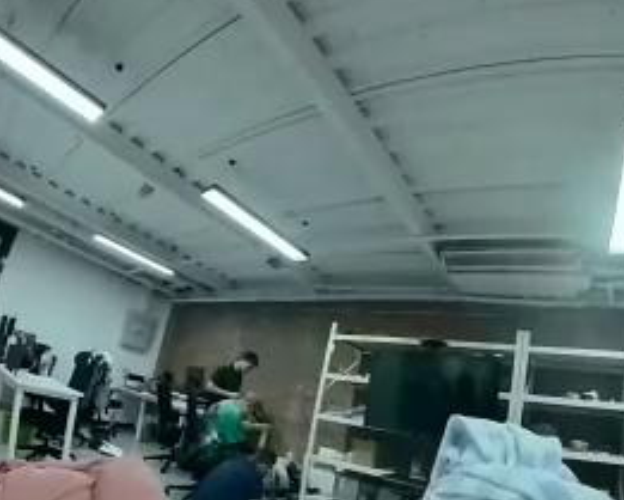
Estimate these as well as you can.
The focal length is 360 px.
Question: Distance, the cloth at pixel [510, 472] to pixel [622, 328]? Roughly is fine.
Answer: 13 ft.

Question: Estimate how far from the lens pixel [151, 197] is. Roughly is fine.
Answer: 14 ft.

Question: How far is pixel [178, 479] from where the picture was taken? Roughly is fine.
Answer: 11 ft.

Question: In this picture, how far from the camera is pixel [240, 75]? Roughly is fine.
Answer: 8 ft.

